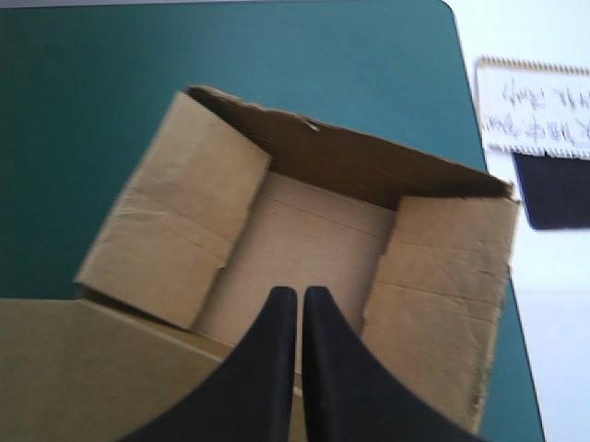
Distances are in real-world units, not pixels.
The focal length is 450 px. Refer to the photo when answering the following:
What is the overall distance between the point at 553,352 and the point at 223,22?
0.484 metres

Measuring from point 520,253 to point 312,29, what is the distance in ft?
1.087

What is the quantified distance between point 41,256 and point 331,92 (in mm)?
337

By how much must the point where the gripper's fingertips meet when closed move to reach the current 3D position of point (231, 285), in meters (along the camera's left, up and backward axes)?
(0.058, -0.046, -0.290)

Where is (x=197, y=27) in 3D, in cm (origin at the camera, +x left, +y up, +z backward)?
(11.2, 20.1, -53.4)

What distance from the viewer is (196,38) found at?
528mm

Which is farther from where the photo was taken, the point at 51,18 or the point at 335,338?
the point at 51,18

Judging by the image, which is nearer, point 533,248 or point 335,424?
point 335,424

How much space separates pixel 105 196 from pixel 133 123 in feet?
0.280

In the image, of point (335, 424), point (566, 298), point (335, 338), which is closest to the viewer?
point (335, 424)

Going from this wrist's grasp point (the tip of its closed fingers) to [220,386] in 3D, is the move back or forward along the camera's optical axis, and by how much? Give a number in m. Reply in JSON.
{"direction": "back", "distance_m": 0.048}

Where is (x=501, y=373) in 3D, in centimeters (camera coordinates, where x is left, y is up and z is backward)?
(-18.3, -15.3, -40.5)

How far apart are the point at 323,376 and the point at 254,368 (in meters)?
0.012

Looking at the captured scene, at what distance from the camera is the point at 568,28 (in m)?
0.553

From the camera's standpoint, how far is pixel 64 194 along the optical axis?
462mm

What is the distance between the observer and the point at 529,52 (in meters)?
0.540

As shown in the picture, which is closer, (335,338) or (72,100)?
(335,338)

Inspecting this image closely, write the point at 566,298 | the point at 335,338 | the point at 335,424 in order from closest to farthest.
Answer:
the point at 335,424 < the point at 335,338 < the point at 566,298

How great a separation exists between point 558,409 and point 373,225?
0.222 m

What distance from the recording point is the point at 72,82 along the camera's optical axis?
509mm

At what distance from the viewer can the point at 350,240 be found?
1.402 ft

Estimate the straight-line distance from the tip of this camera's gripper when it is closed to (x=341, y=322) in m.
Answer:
0.027

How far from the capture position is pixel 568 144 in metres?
0.491

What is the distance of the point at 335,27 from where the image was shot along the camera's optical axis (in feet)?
1.750

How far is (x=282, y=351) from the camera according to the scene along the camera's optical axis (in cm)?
8.6

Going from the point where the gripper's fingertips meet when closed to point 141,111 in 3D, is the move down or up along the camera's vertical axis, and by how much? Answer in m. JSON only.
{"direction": "up", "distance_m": 0.127}

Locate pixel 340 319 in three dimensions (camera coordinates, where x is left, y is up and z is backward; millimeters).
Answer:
(-10, -26, -99)
